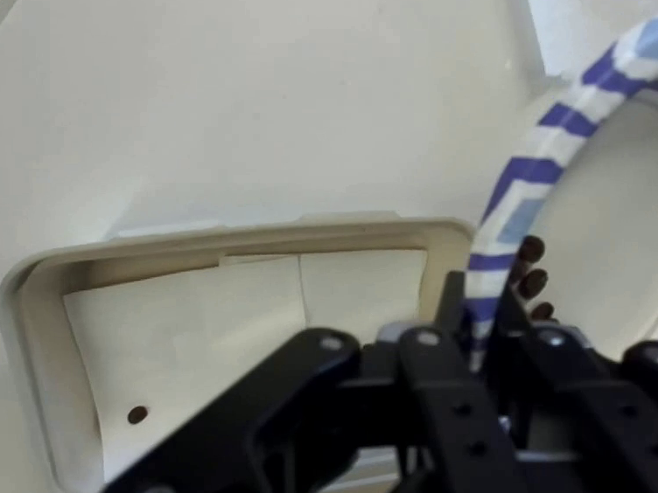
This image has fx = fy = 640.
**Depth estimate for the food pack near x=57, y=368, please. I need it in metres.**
It's roughly 0.332 metres from the lens.

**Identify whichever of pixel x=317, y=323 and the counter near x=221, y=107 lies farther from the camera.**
I think pixel x=317, y=323.

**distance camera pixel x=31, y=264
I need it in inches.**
11.4 inches from the camera.

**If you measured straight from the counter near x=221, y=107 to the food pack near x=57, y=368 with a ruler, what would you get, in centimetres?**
Around 15.8 centimetres.

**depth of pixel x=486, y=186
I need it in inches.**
14.7 inches.

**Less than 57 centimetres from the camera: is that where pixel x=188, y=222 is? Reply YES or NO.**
YES

